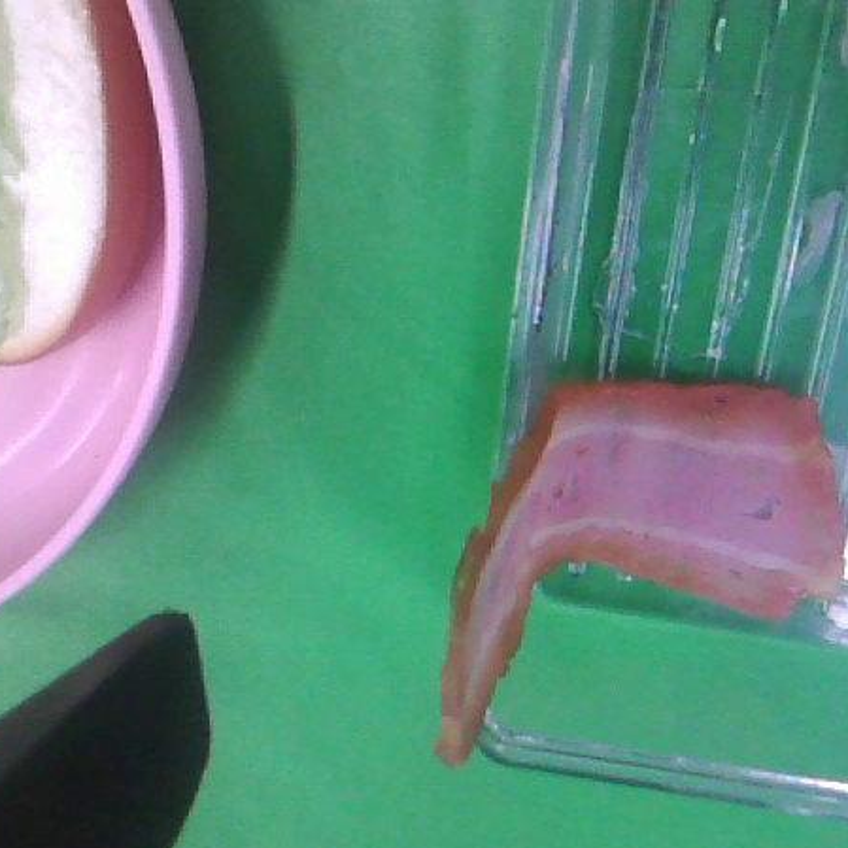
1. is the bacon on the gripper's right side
yes
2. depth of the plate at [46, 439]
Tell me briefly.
0.204 m from the camera.
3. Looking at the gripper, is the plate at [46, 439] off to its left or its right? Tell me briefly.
Going by the photo, left.
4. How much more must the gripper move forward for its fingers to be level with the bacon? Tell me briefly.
Around 0.080 m to go.
